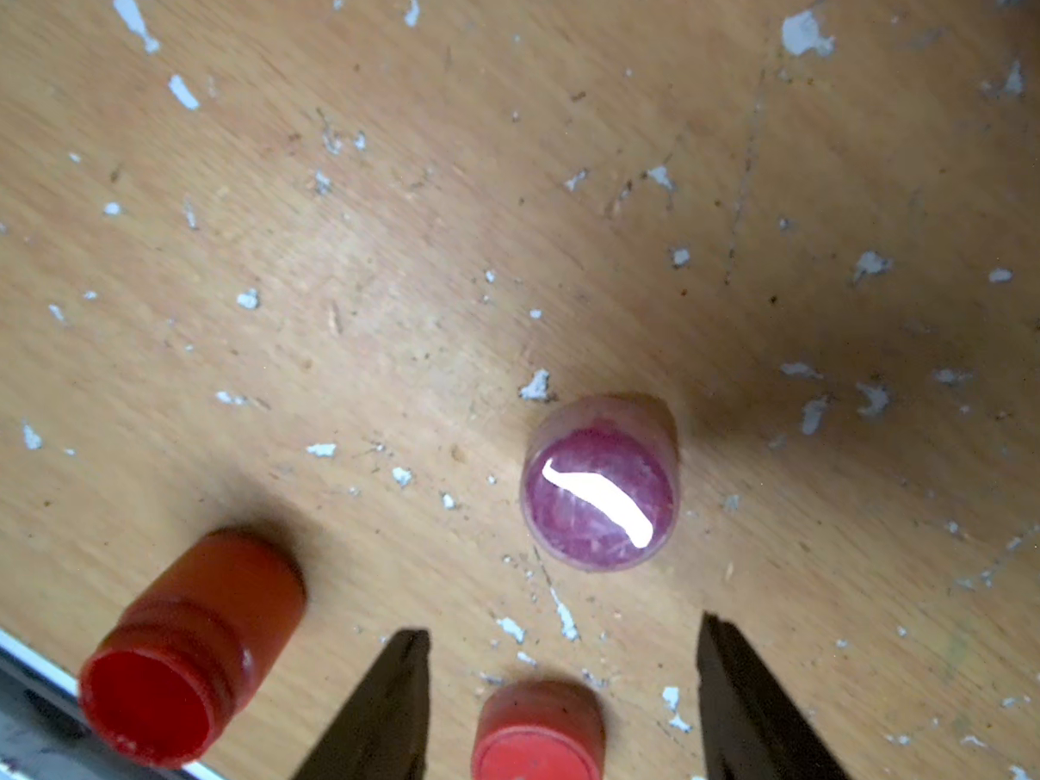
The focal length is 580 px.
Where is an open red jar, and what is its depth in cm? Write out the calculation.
Position in the image: (195, 667)
Opposite edges: (137, 598), (255, 690)
Span in the image = √((255 - 137)² + (690 - 598)²) = 150 px
Actual span ≈ 3.1 cm
Distance from the camera = focal length · actual span / span in the image = 580 · 3.1 / 150 = 12.0 cm
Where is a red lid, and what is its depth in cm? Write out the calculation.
Position in the image: (540, 756)
Opposite edges: (473, 747), (604, 758)
Span in the image = √((604 - 473)² + (758 - 747)²) = 131 px
Actual span ≈ 3.2 cm
Distance from the camera = focal length · actual span / span in the image = 580 · 3.2 / 131 = 14.2 cm
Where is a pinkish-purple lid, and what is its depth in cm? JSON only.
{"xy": [600, 482], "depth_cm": 11.3}
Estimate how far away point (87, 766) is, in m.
0.19
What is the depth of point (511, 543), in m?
0.14
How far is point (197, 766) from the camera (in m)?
0.17
